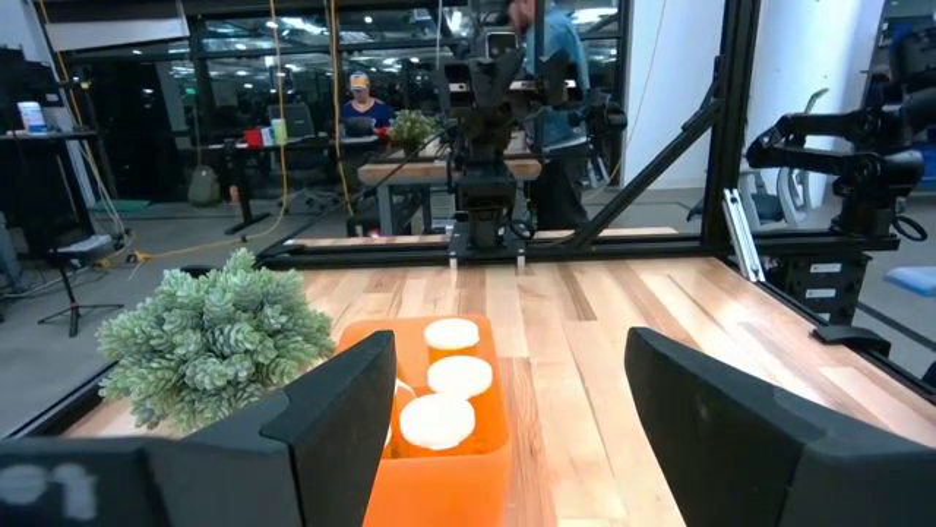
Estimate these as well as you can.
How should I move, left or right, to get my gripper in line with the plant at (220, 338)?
left
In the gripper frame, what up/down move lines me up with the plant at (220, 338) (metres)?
down by 0.092 metres
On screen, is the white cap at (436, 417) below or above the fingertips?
below
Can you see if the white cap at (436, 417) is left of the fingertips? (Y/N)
Y
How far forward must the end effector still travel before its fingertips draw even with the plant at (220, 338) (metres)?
approx. 0.178 metres
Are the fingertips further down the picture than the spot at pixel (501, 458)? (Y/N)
N
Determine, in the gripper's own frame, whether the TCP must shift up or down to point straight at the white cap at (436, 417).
down
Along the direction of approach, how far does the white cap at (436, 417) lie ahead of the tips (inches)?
approx. 5.8 inches
